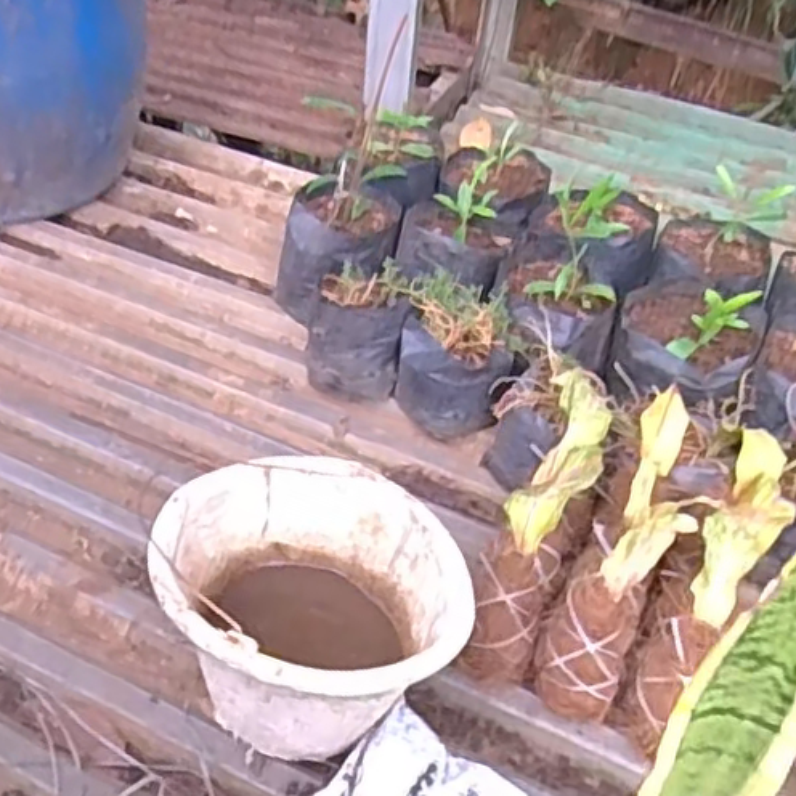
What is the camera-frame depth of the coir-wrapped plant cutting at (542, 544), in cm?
86.0
